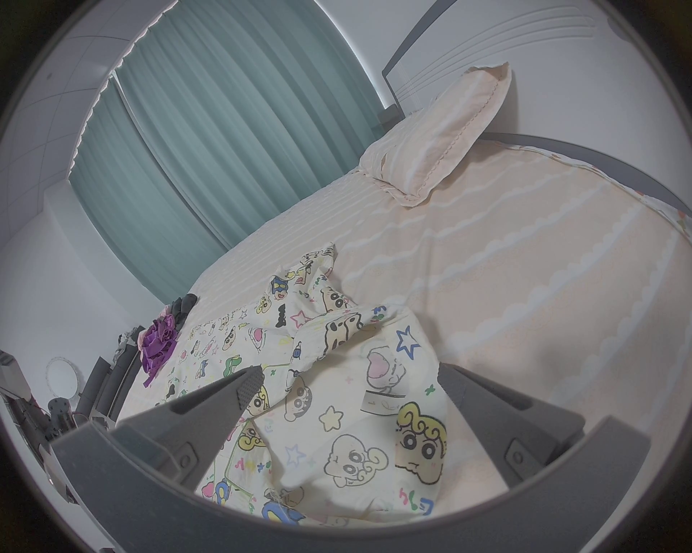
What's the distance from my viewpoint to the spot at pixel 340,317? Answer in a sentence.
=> The spot at pixel 340,317 sits about 0.167 meters away.
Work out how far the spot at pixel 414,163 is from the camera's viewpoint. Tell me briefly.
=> Roughly 0.338 meters.
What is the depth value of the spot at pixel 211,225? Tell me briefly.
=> 1.402 meters, roughly.
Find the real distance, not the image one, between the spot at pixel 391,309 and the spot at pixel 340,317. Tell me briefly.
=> approx 0.047 meters
